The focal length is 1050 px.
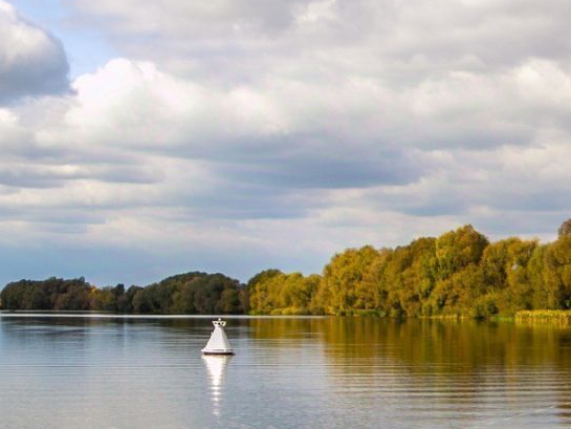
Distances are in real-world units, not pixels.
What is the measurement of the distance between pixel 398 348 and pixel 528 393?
3361 centimetres

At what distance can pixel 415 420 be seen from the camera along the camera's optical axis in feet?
95.1

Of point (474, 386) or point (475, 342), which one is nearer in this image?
point (474, 386)

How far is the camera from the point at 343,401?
3469 centimetres

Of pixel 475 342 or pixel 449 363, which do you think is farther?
pixel 475 342

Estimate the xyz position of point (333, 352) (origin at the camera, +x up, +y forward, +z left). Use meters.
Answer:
(-8.47, 64.26, -2.96)

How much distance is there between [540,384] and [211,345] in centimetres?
2341

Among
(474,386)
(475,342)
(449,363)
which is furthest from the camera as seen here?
(475,342)

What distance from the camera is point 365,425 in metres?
28.2

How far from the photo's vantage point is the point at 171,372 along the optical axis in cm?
4840

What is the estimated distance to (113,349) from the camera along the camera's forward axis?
6884 centimetres

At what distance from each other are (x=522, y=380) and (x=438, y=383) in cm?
365

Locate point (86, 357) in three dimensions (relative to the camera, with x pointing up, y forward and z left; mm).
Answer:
(-8271, 60924, 11560)

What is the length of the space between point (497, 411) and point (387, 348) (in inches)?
1559

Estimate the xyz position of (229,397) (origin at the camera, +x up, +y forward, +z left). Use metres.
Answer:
(-6.37, 36.67, 1.94)

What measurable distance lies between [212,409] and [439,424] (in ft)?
26.0

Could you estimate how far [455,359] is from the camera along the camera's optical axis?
56623 mm

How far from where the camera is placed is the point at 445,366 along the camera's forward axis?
50.8 metres

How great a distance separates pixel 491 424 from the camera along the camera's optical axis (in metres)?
27.9

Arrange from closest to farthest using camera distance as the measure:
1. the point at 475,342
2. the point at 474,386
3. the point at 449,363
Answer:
the point at 474,386 → the point at 449,363 → the point at 475,342

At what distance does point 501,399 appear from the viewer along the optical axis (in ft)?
113

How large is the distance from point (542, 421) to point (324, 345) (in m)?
46.2
